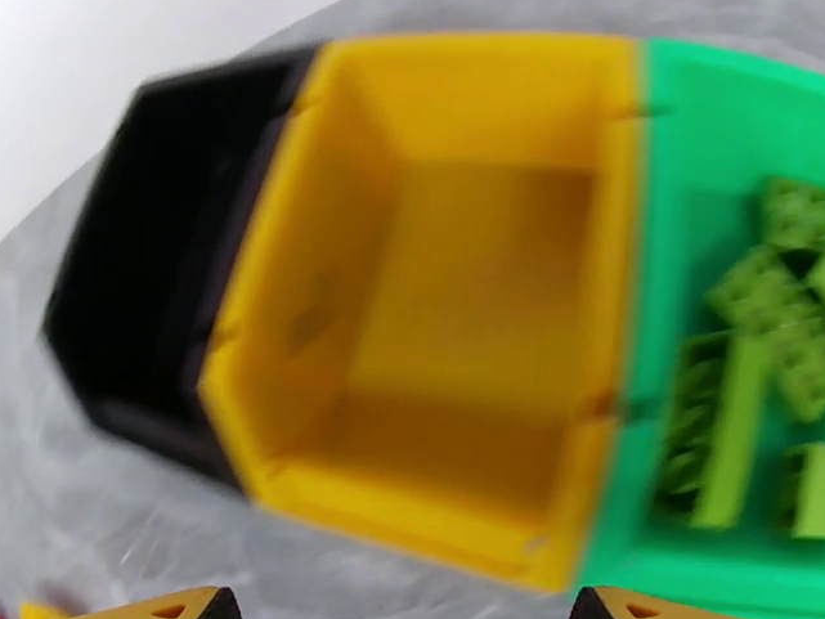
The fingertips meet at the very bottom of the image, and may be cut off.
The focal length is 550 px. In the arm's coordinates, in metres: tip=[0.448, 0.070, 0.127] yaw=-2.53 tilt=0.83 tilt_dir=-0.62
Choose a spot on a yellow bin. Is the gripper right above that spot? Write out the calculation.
Yellow bin: pixel (412, 373)
Spot straight below the gripper: (495, 568)
Gap right in the image ≈ -0.038 m
Gap up in the image ≈ 0.075 m
Image right, in the arm's axes = (cos(yaw), sin(yaw)) = (cos(-2.53), sin(-2.53)) = (-0.819, -0.574)
Image up, in the arm's axes = (-sin(yaw), cos(yaw)) = (0.574, -0.819)
Move = gap right × image right + gap up × image up = -0.038 × (-0.819, -0.574) + 0.075 × (0.574, -0.819) = (0.074, -0.040) m
Target = tip + move = (0.448, 0.070) + (0.074, -0.040) = (0.522, 0.030) m
Length of the move = √(0.074² + (-0.040)²) = 0.084 m
Lined up (within 0.02 m)? 0.084 ≥ 0.02, so no
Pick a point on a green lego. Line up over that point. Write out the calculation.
Green lego: pixel (820, 469)
Spot straight below the gripper: (495, 568)
Gap right in the image ≈ 0.114 m
Gap up in the image ≈ 0.020 m
Image right, in the arm's axes = (cos(yaw), sin(yaw)) = (cos(-2.53), sin(-2.53)) = (-0.819, -0.574)
Image up, in the arm's axes = (-sin(yaw), cos(yaw)) = (0.574, -0.819)
Move = gap right × image right + gap up × image up = 0.114 × (-0.819, -0.574) + 0.020 × (0.574, -0.819) = (-0.082, -0.082) m
Target = tip + move = (0.448, 0.070) + (-0.082, -0.082) = (0.366, -0.012) m
Length of the move = √((-0.082)² + (-0.082)²) = 0.116 m
Lined up before the move (within 0.02 m)? 0.116 ≥ 0.02, so no
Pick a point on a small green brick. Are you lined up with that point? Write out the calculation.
Small green brick: pixel (806, 215)
Spot straight below the gripper: (495, 568)
Gap right in the image ≈ 0.135 m
Gap up in the image ≈ 0.116 m
Image right, in the arm's axes = (cos(yaw), sin(yaw)) = (cos(-2.53), sin(-2.53)) = (-0.819, -0.574)
Image up, in the arm's axes = (-sin(yaw), cos(yaw)) = (0.574, -0.819)
Move = gap right × image right + gap up × image up = 0.135 × (-0.819, -0.574) + 0.116 × (0.574, -0.819) = (-0.044, -0.172) m
Target = tip + move = (0.448, 0.070) + (-0.044, -0.172) = (0.404, -0.102) m
Length of the move = √((-0.044)² + (-0.172)²) = 0.178 m
Lined up (within 0.02 m)? 0.178 ≥ 0.02, so no
